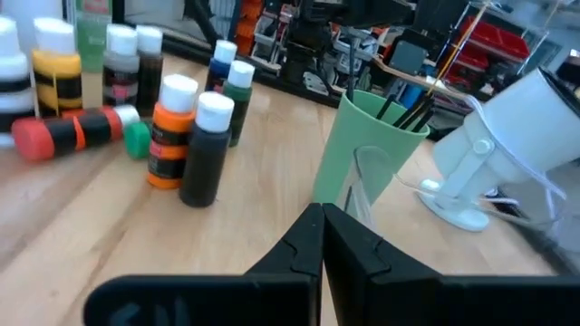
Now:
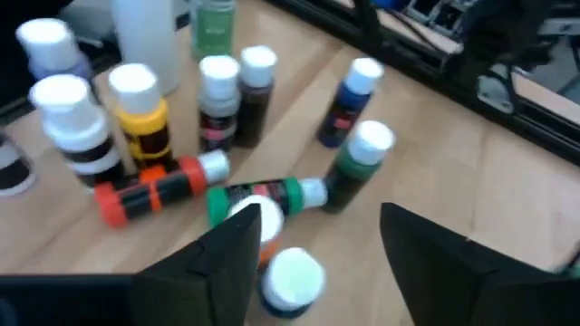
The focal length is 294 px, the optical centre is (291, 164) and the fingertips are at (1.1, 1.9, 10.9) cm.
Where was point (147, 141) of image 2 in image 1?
[60, 88]
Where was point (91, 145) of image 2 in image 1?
[14, 76]
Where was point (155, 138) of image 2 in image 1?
[69, 86]
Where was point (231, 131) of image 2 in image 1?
[134, 91]
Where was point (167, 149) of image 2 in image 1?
[80, 101]
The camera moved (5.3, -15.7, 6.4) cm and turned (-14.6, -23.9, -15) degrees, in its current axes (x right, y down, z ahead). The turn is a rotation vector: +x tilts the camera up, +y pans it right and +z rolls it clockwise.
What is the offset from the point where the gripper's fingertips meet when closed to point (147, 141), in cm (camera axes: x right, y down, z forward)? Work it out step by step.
Same point in image 1: (60, 88)
Lens distortion: small
Without the rotation = (60, 88) rotated by (14.6, 23.9, 15) degrees = (234, -15)
Disparity in y = -15 - 141 = -156 px
Pixels from centre = -15 - 164 = -179 px
Depth = (focal length · move down - pixels from centre · move ahead) / disparity = (294 · (-15.7) - (-179) · 6.4) / (-156) = (-4615.8 - (-1145.6)) / (-156) = -3470.2 / (-156) = 22.2 cm
Right of the camera = (x - centre x) · depth / focal length = (147 - 291) · 22.2 / 294 = -10.9 cm
Down from the camera = (y - centre y) · depth / focal length = (141 - 164) · 22.2 / 294 = -1.7 cm
Offset = (right, down, depth) - fingertips = (-10.9, -1.7, 22.2) - (1.1, 1.9, 10.9) = (-12.0, -3.6, 11.3) cm
Would closing now pinch that exact spot? no
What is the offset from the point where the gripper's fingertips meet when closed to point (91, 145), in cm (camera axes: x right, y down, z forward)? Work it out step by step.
Same point in image 1: (14, 76)
Lens distortion: small
Without the rotation = (14, 76) rotated by (14.6, 23.9, 15) degrees = (202, -30)
Disparity in y = -30 - 145 = -175 px
Pixels from centre = -30 - 164 = -194 px
Depth = (focal length · move down - pixels from centre · move ahead) / disparity = (294 · (-15.7) - (-194) · 6.4) / (-175) = (-4615.8 - (-1241.6)) / (-175) = -3374.2 / (-175) = 19.3 cm
Right of the camera ≈ -13.3 cm
Down from the camera ≈ -1.3 cm
Offset = (right, down, depth) - fingertips = (-13.3, -1.3, 19.3) - (1.1, 1.9, 10.9) = (-14.4, -3.2, 8.4) cm
Would closing now pinch that exact spot? no
